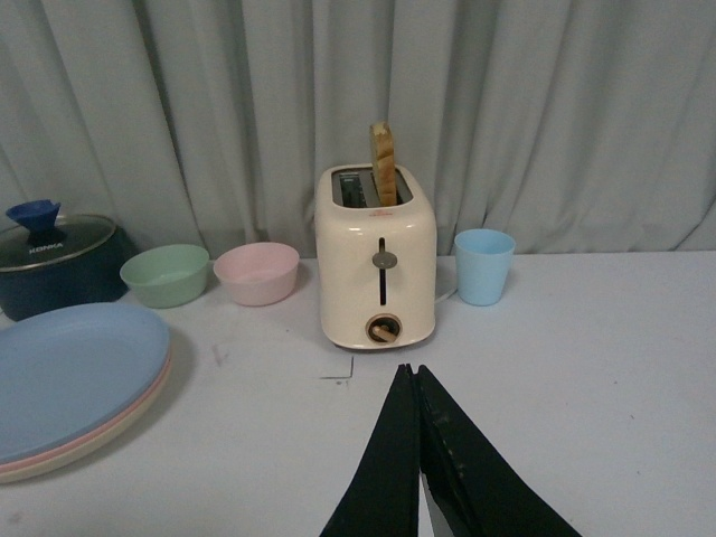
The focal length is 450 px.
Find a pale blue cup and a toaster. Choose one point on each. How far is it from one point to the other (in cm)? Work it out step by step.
Pale blue cup: pixel (490, 243), depth: about 59.9 cm
Toaster: pixel (374, 248), depth: about 44.0 cm
Difference in the image plane: about 16.3 cm
Depth difference = 59.9 - 44.0 = 15.9 cm
Distance = sqrt(difference in the image plane^2 + depth difference^2) = sqrt(16.3^2 + 15.9^2) = 22.8 cm
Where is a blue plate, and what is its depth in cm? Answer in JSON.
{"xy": [78, 364], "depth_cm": 49.6}
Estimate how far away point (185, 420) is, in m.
0.435
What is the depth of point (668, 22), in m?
0.516
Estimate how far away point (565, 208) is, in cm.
66.3
